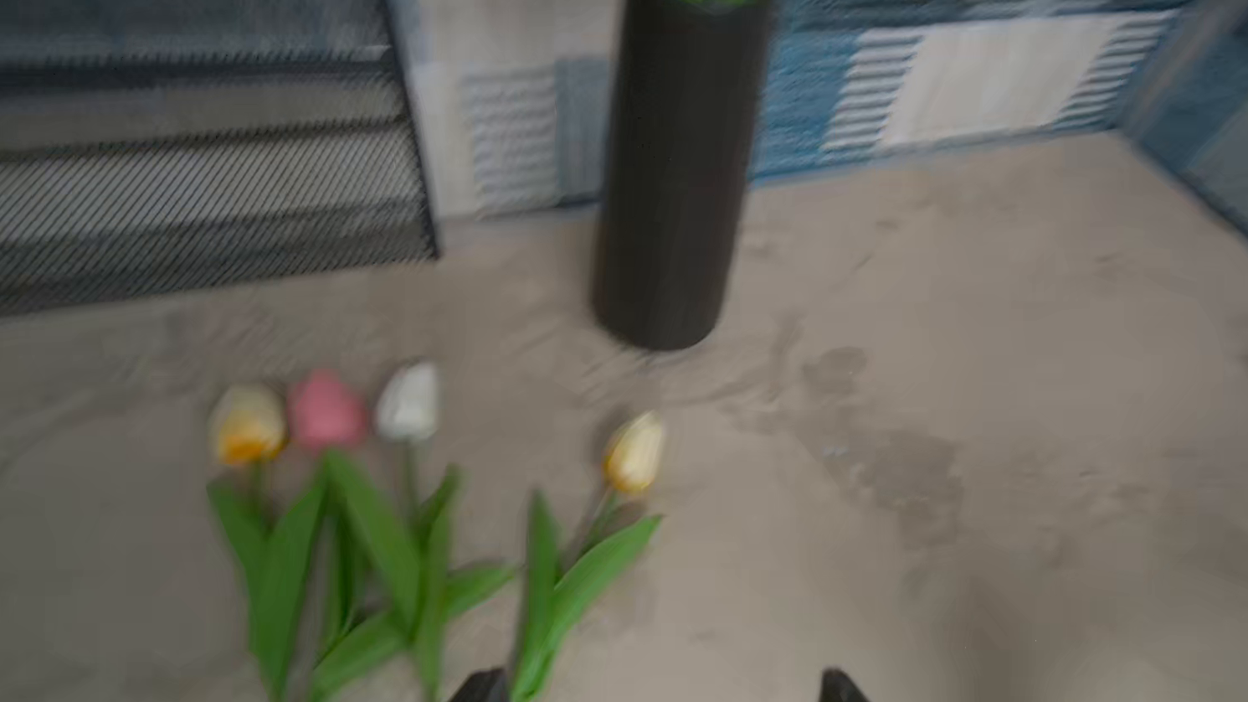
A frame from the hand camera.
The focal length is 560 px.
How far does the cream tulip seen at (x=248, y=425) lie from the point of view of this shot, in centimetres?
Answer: Depth: 31.0 centimetres.
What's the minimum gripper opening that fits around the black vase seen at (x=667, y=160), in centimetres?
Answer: About 7.6 centimetres, judging by the image.
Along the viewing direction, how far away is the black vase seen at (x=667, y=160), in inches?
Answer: That's 11.3 inches.
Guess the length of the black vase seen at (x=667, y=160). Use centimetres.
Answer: It measures roughly 20.0 centimetres.
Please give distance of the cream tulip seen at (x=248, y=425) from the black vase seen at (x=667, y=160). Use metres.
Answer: 0.264 metres or so.
